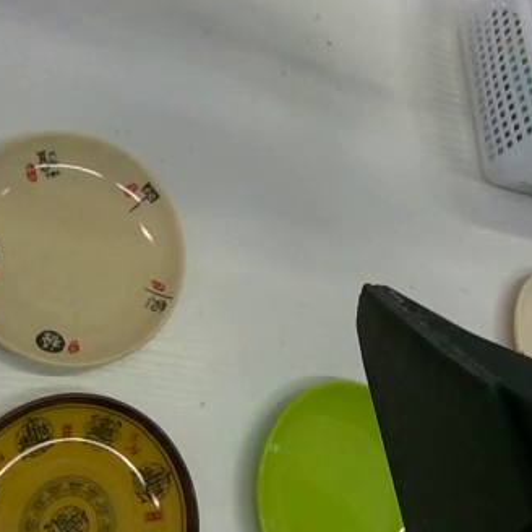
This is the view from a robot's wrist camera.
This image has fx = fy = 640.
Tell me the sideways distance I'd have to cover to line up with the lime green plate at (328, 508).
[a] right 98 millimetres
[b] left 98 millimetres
a

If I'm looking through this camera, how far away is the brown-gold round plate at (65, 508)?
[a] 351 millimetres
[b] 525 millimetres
a

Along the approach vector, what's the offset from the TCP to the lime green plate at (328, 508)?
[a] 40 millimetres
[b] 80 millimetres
a

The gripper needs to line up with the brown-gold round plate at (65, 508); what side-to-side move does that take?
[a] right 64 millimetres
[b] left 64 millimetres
b

